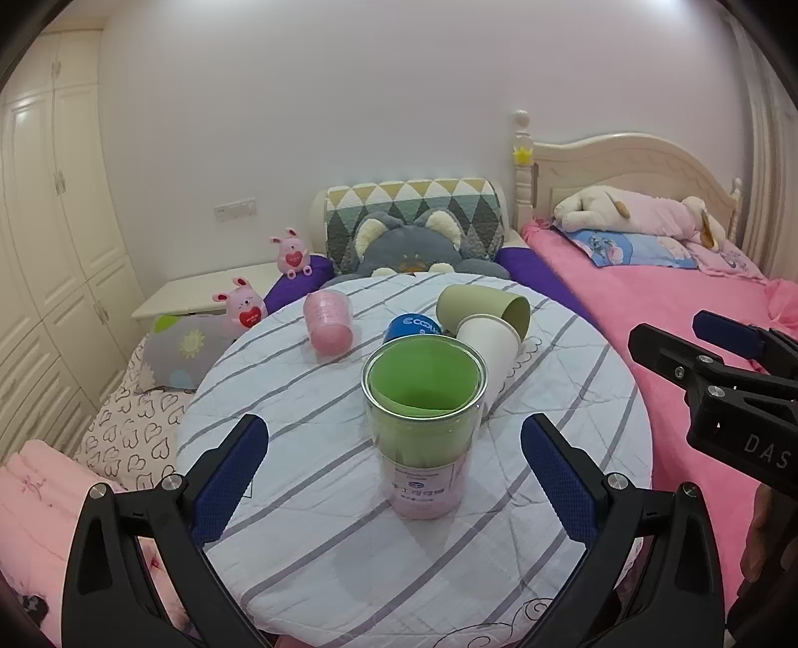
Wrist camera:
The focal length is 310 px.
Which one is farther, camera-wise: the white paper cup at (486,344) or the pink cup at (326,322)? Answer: the pink cup
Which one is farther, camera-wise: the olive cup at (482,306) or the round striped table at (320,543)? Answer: the olive cup
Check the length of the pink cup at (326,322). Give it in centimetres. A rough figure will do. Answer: around 9 cm
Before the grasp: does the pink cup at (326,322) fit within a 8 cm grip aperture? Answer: yes
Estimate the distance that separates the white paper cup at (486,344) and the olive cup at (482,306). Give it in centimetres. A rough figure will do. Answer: around 6 cm
